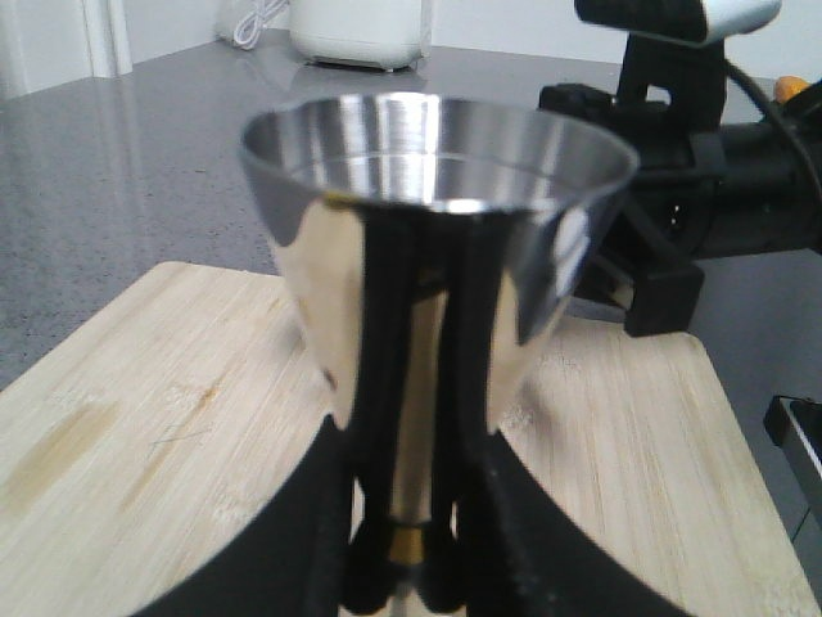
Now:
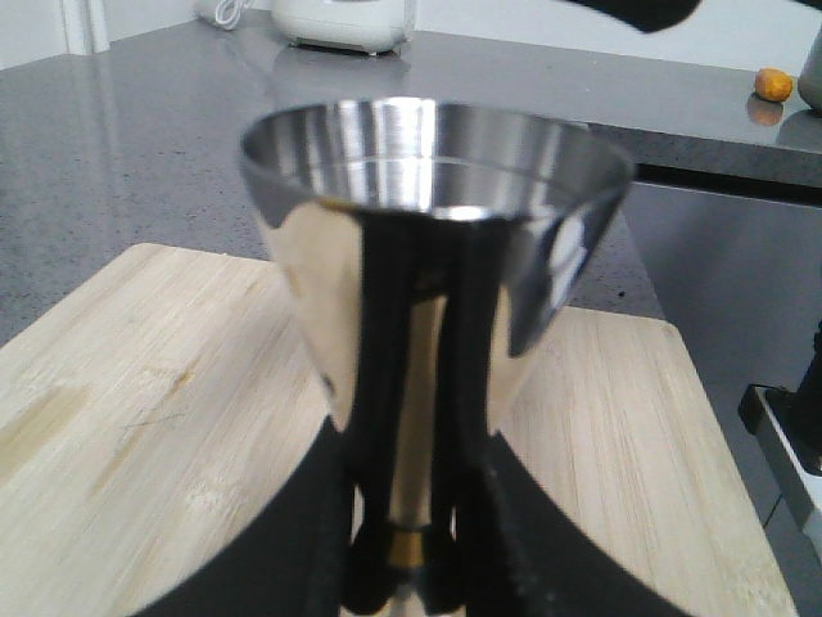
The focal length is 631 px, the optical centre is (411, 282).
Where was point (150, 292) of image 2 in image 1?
[176, 309]
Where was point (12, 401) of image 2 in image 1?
[44, 418]
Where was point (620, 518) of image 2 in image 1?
[647, 534]
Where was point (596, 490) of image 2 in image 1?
[621, 505]
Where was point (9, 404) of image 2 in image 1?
[41, 421]
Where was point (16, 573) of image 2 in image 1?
[49, 589]
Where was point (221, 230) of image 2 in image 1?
[243, 247]
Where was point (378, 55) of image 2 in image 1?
[394, 72]
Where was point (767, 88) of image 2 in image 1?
[787, 95]
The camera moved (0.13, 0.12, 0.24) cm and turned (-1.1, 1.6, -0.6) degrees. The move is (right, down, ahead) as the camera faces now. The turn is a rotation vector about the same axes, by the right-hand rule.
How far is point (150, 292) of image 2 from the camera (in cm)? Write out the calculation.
Match in image 1: (176, 309)
Lens distortion: small
With the camera's turn undone = (176, 309) rotated by (1.1, -1.6, 0.6) degrees = (156, 295)
Disparity in x = 156 − 150 = 6 px, too small to triangulate
Estimated depth ≈ 29.3 cm
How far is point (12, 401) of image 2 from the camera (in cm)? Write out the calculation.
Match in image 1: (44, 418)
Lens distortion: small
With the camera's turn undone = (44, 418) rotated by (1.1, -1.6, 0.6) degrees = (20, 404)
Disparity in x = 20 − 12 = 8 px, too small to triangulate
Estimated depth ≈ 22.2 cm
